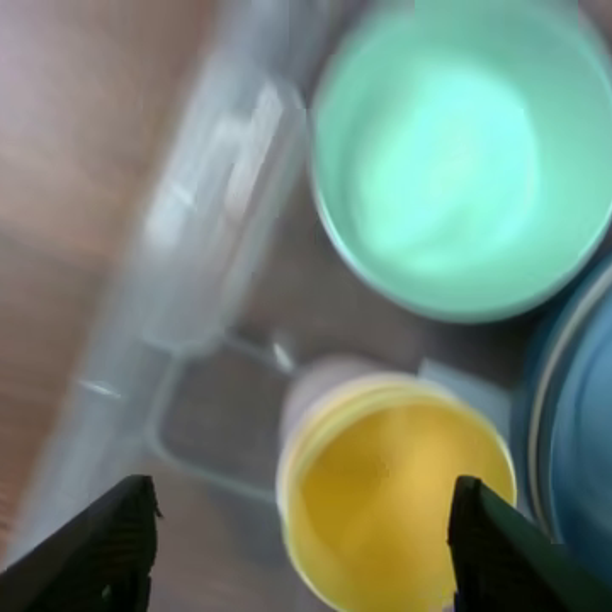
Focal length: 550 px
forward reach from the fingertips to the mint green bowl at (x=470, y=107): 18.6 centimetres
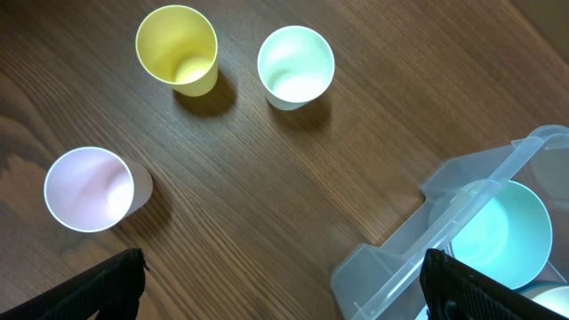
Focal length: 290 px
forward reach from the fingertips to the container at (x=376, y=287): 10.3 centimetres
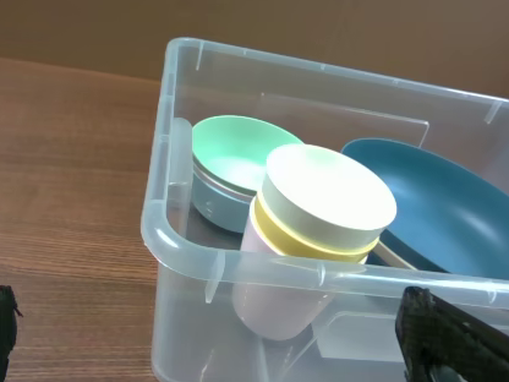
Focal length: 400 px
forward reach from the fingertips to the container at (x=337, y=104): 32.2 centimetres
